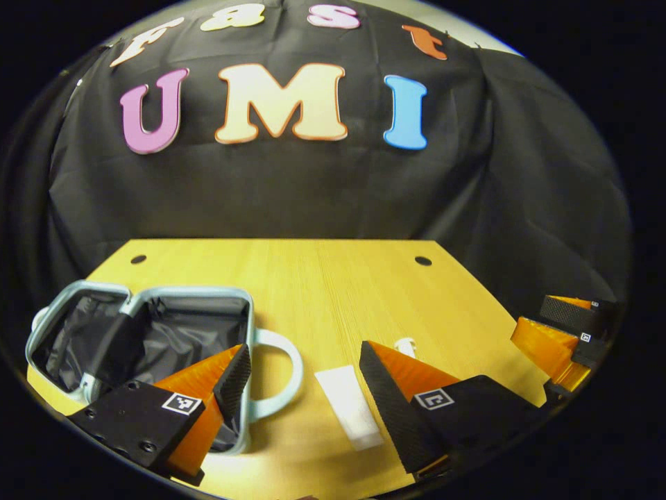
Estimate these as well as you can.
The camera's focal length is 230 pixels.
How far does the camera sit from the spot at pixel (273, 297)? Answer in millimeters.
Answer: It's roughly 419 millimeters from the lens.
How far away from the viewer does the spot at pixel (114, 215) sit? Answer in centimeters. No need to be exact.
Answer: 48 centimeters.
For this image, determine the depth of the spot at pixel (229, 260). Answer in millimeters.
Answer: Somewhere near 521 millimeters.
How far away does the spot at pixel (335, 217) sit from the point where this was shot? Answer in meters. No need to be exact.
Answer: Approximately 0.67 meters.
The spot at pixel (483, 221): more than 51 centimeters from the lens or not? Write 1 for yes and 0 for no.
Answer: 1
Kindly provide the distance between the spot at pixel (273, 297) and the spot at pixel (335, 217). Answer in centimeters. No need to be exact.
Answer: Around 36 centimeters.
